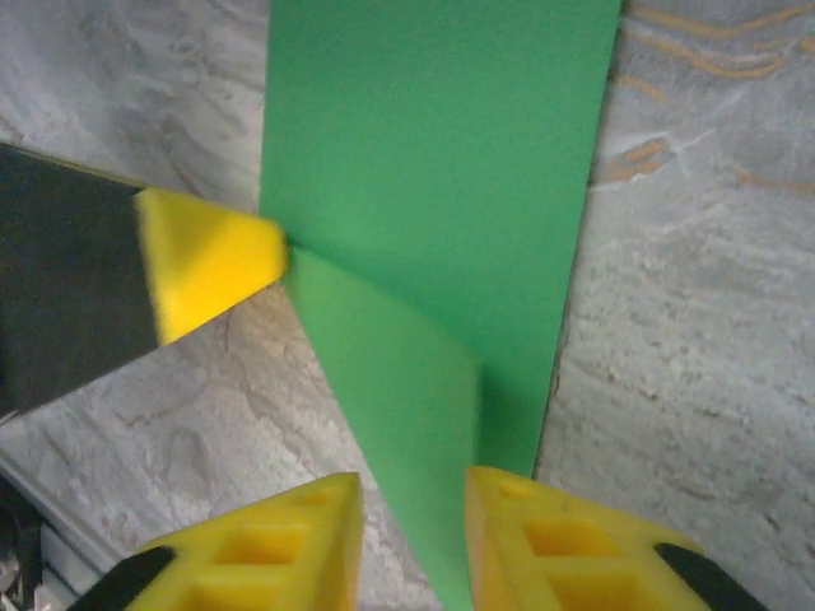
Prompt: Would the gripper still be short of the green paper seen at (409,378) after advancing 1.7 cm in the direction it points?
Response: yes

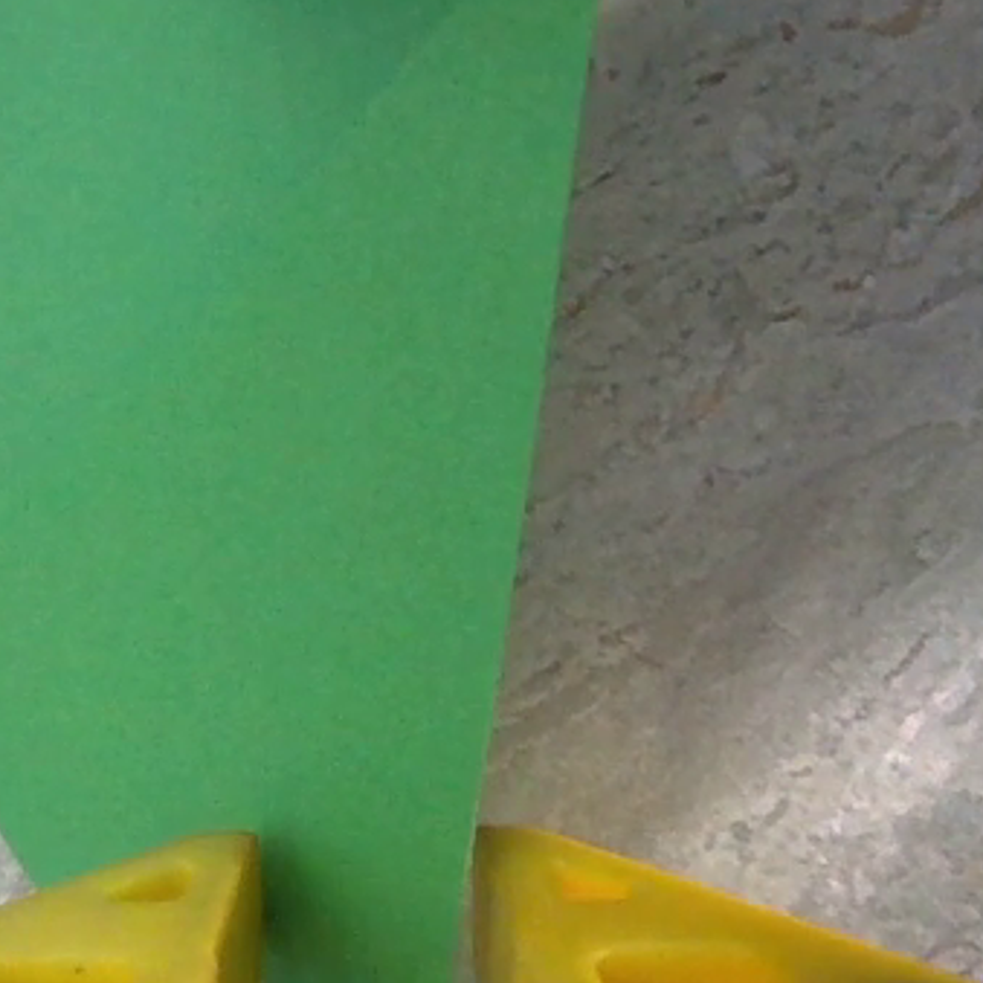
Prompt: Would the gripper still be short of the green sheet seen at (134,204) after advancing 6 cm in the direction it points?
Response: no

